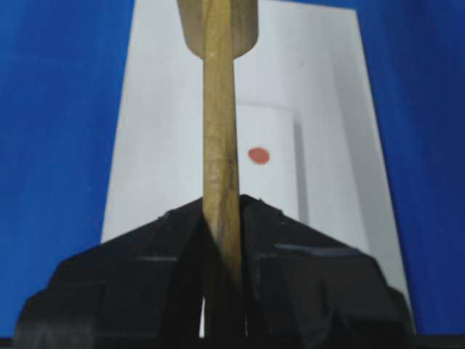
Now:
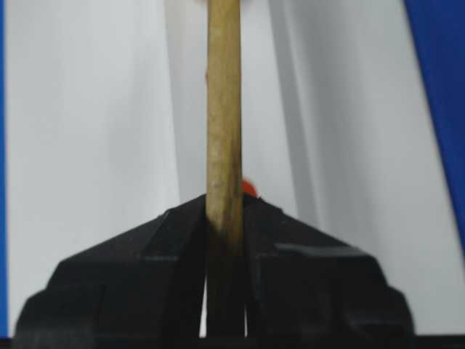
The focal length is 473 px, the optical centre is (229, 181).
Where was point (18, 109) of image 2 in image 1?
[117, 225]
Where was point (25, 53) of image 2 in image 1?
[128, 185]
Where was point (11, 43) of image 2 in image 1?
[119, 176]
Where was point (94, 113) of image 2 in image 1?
hidden
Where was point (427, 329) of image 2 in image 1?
out of view
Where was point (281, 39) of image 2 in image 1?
[311, 201]
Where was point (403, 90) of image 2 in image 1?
[397, 252]
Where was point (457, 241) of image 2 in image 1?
out of view
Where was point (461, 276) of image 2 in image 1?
out of view
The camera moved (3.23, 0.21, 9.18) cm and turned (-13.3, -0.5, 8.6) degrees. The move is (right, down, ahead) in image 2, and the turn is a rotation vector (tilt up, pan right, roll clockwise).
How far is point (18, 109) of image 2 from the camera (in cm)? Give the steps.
Match in image 1: (117, 225)
Lens distortion: small
With the camera's turn undone = (117, 225) rotated by (13.3, 0.5, -8.6) degrees = (121, 131)
Disparity in x = 121 - 18 = 103 px
Pixels from centre = 121 - 229 = -108 px
Depth = (focal length * move right - pixels from centre * move ahead) / disparity = (473 * 3.23 - (-108) * 9.18) / 103 = (1527.79 - (-991.44)) / 103 = 2519.23 / 103 = 24.5 cm
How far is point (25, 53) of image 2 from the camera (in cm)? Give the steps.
Match in image 1: (128, 185)
Lens distortion: small
With the camera's turn undone = (128, 185) rotated by (13.3, 0.5, -8.6) degrees = (124, 89)
Disparity in x = 124 - 25 = 99 px
Pixels from centre = 124 - 229 = -105 px
Depth = (focal length * move right - pixels from centre * move ahead) / disparity = (473 * 3.23 - (-105) * 9.18) / 99 = (1527.79 - (-963.9)) / 99 = 2491.69 / 99 = 25.2 cm
